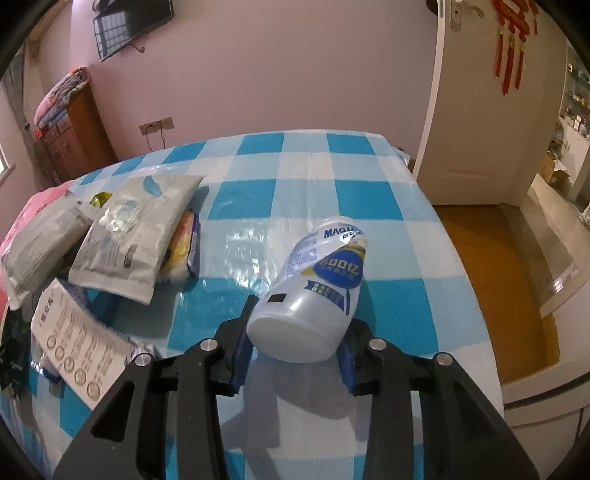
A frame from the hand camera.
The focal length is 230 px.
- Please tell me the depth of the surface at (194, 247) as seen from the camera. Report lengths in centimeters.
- 16.1 centimeters
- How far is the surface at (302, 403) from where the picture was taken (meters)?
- 0.106 meters
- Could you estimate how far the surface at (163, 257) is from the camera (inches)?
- 5.7 inches
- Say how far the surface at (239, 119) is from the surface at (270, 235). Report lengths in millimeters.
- 1323 millimeters
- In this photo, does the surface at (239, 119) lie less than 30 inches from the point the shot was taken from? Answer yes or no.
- no
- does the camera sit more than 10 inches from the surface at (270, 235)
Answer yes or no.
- no
